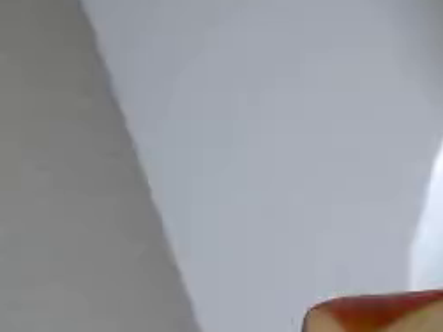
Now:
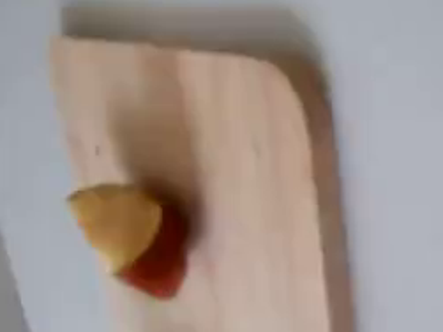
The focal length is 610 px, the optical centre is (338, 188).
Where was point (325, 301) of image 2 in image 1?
out of view
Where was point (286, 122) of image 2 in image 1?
out of view
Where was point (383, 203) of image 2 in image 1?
out of view
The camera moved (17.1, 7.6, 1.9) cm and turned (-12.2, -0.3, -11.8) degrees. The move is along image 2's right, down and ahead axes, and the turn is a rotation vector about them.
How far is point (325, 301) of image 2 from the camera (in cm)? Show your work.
Same point in image 1: out of view, so can't triangulate
Depth by eye: about 17.7 cm
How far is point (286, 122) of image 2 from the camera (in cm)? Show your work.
Same point in image 1: out of view, so can't triangulate
Depth by eye: about 16.2 cm
